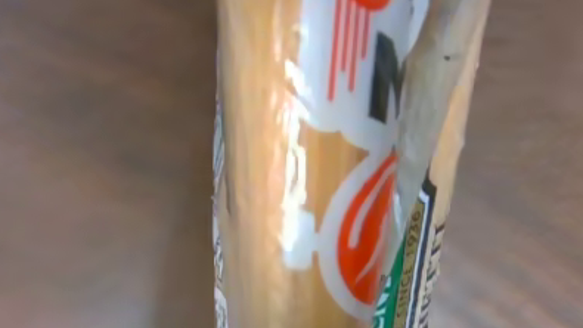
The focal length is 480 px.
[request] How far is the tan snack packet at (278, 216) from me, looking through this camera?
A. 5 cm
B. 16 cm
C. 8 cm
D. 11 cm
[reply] A
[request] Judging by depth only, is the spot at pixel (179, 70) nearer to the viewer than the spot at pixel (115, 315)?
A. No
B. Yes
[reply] B
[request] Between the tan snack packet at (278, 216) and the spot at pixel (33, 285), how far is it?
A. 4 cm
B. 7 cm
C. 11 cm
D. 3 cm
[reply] C
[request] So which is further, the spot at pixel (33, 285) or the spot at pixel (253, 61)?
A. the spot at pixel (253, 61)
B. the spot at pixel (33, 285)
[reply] B
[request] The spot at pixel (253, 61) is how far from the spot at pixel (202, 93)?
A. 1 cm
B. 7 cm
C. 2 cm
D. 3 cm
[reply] B
